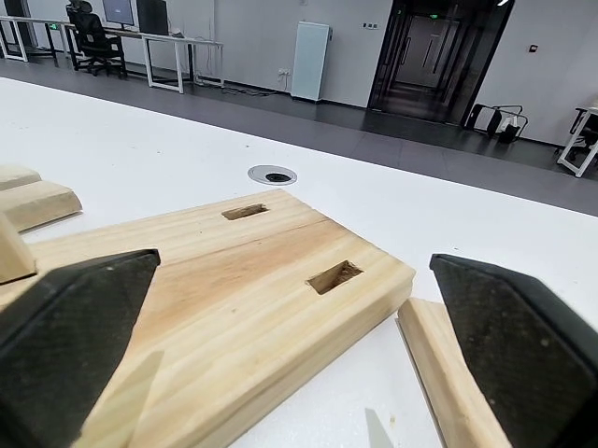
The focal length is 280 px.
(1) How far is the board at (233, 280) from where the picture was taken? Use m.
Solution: 0.142 m
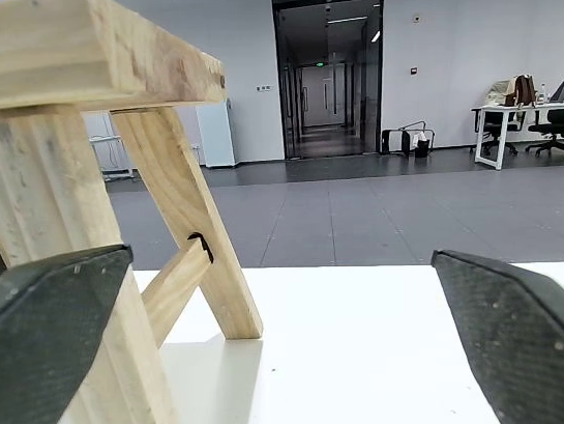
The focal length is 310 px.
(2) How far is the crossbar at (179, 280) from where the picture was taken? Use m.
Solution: 0.191 m
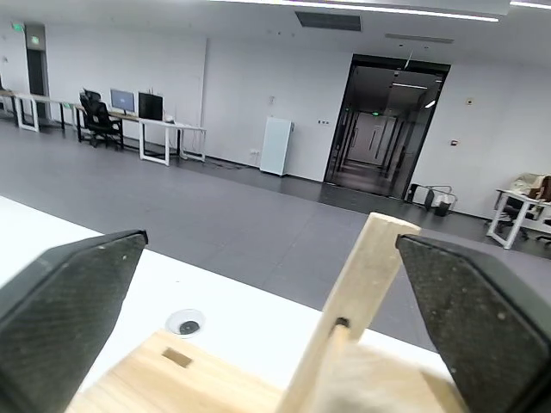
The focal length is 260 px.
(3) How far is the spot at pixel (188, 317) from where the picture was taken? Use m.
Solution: 0.382 m
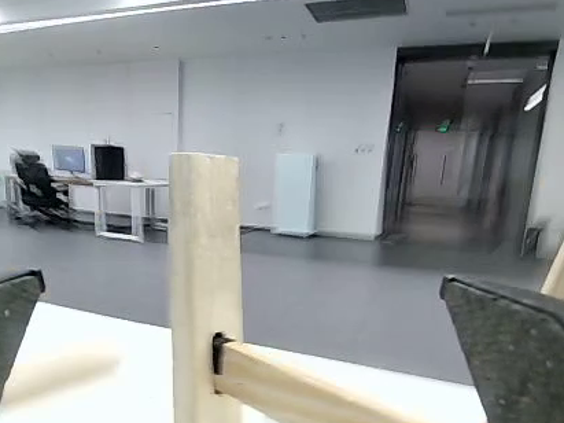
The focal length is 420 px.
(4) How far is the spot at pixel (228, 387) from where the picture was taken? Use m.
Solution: 0.202 m
